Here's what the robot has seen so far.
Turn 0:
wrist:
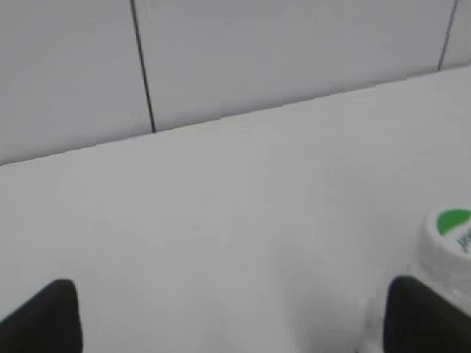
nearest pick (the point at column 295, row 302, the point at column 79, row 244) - The point at column 295, row 302
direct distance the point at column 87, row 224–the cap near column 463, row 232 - 36 centimetres
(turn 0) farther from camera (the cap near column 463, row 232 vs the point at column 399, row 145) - The point at column 399, row 145
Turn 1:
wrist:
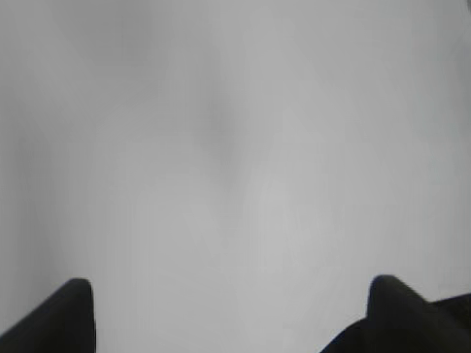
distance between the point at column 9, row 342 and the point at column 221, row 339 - 28 centimetres
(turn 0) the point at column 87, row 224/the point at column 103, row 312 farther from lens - The point at column 87, row 224
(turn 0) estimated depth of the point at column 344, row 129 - 58 centimetres
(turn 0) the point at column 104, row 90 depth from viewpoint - 56 centimetres
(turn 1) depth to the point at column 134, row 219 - 34 centimetres
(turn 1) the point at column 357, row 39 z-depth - 33 centimetres
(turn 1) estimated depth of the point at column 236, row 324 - 35 centimetres
